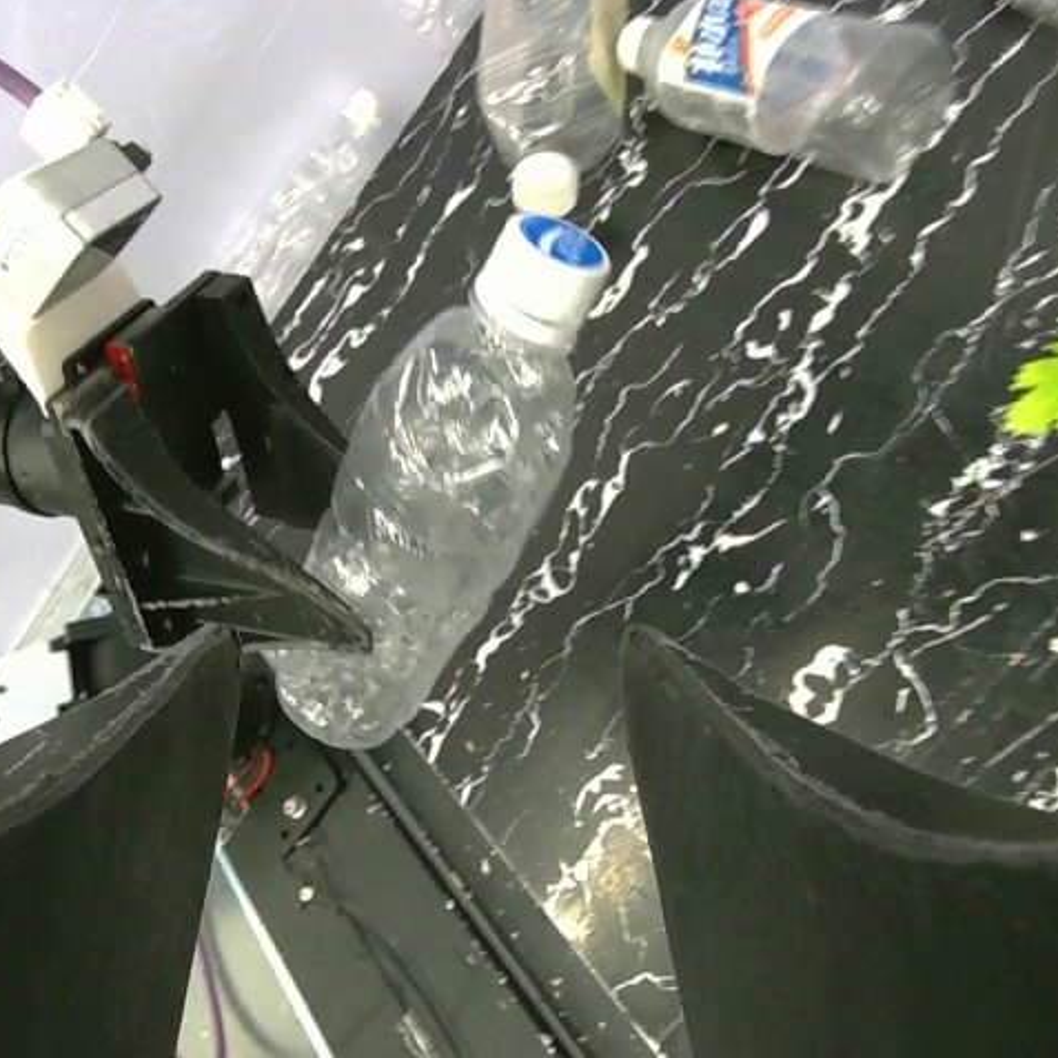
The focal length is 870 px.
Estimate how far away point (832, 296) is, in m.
0.457
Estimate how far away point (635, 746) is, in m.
0.138
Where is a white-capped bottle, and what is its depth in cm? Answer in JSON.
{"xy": [841, 92], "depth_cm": 42.1}
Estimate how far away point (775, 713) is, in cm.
10.2
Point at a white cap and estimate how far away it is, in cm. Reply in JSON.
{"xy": [546, 176], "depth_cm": 53.1}
